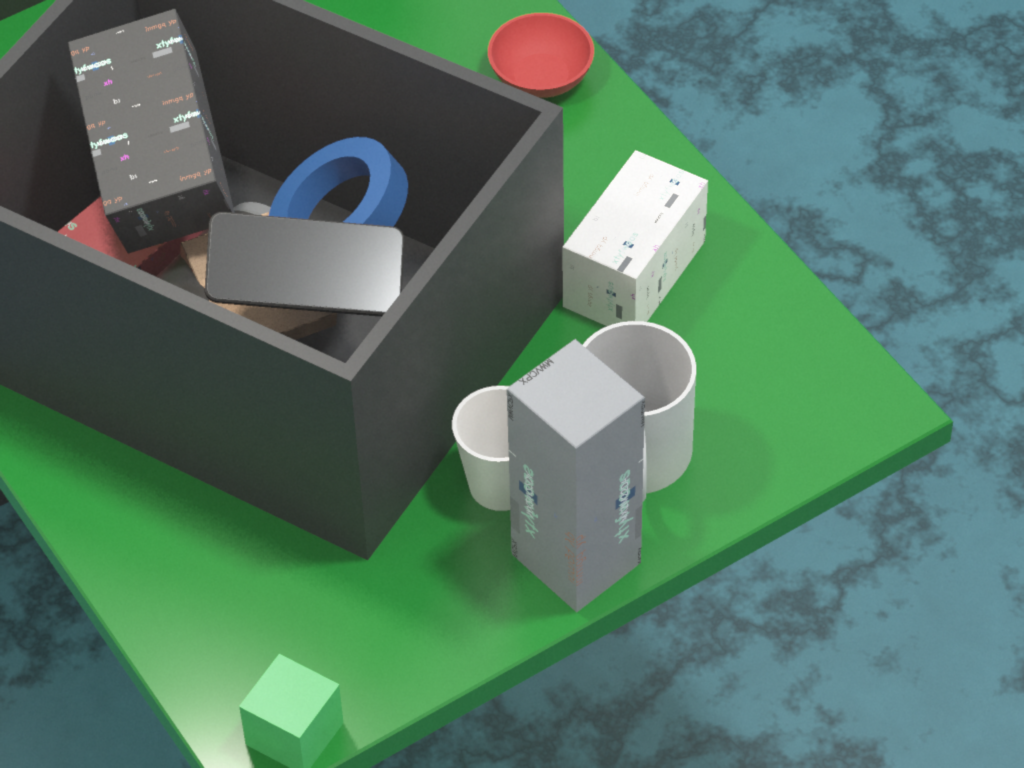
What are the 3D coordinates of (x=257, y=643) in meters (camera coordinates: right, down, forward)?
(-0.189, 0.193, 2.316)

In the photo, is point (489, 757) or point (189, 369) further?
point (489, 757)

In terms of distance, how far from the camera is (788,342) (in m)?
2.484

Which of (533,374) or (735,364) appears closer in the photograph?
(533,374)

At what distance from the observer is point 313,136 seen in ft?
8.280

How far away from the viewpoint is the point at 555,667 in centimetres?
305.8

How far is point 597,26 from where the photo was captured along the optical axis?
11.804ft

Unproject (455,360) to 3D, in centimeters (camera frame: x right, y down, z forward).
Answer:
(-4.3, -1.8, 235.6)

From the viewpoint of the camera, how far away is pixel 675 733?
300.9 cm

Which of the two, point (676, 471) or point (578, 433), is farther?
point (676, 471)

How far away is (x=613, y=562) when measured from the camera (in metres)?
2.320

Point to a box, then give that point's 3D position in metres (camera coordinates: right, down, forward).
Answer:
(150, 131), at (-0.273, -0.190, 2.353)

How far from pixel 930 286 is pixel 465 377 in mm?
1079

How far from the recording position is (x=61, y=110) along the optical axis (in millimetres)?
2477

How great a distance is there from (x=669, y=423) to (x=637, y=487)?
83 millimetres

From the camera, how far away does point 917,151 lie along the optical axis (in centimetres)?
346.9

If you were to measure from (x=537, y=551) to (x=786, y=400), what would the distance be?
10.21 inches

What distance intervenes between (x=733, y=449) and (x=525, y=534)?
199mm
